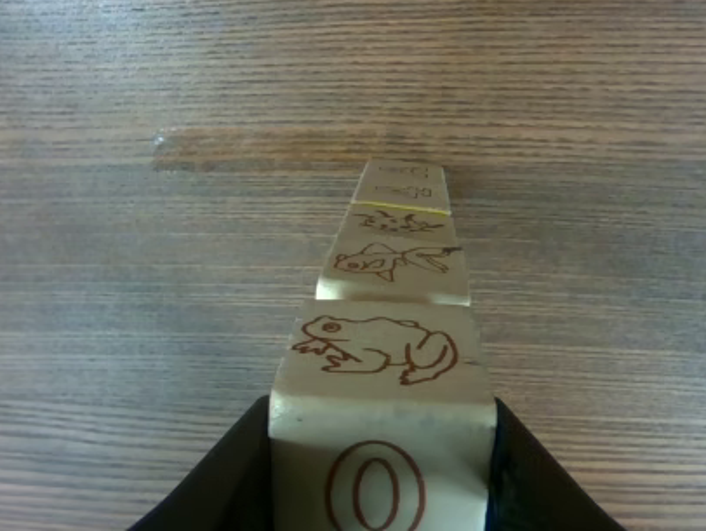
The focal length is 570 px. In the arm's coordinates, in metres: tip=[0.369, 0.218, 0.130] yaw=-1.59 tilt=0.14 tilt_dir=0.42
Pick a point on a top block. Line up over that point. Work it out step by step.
Top block: at (399, 183)
Where the gripper would land: (379, 423)
Error right in the image: about 0.000 m
Error up in the image: about 0.016 m
Image right, in the arm's axes = (cos(yaw), sin(yaw)) = (cos(-1.59), sin(-1.59)) = (-0.019, -1.000)
Image up, in the arm's axes = (-sin(yaw), cos(yaw)) = (1.000, -0.019)
Move = error right * image right + error up * image up = 0.000 * (-0.019, -1.000) + 0.016 * (1.000, -0.019) = (0.016, 0.000) m
Goal = tip + move = (0.369, 0.218) + (0.016, 0.000) = (0.385, 0.218) m
Length of the move = sqrt(0.016^2 + 0.000^2) = 0.016 m
Lined up before the move (within 0.02 m)? 0.016 < 0.02, so yes
